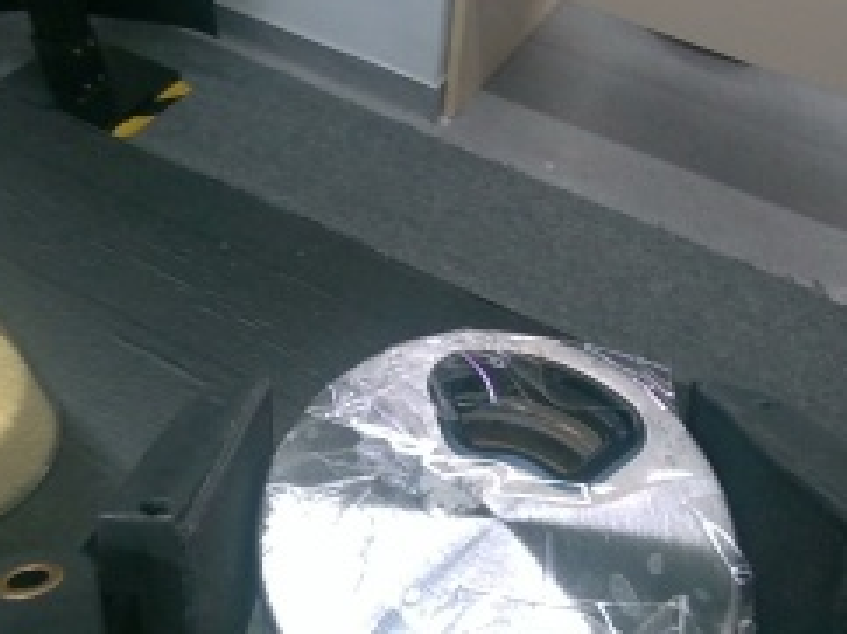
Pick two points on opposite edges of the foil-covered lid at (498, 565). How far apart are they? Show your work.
Actual size ~ 5.2 cm
Endpoints: (260, 565), (747, 565)
Size in the image = 747 - 260 = 487 px
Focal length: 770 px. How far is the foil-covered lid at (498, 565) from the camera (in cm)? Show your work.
Distance = focal length * actual size / size in the image = 770 * 5.2 / 487 = 8.2 cm
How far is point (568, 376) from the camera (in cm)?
9.7
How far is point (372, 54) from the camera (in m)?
1.786
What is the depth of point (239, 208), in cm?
34.2
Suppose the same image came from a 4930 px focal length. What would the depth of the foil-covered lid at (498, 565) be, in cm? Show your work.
Distance = focal length * actual size / size in the image = 4930 * 5.2 / 487 = 52.6 cm
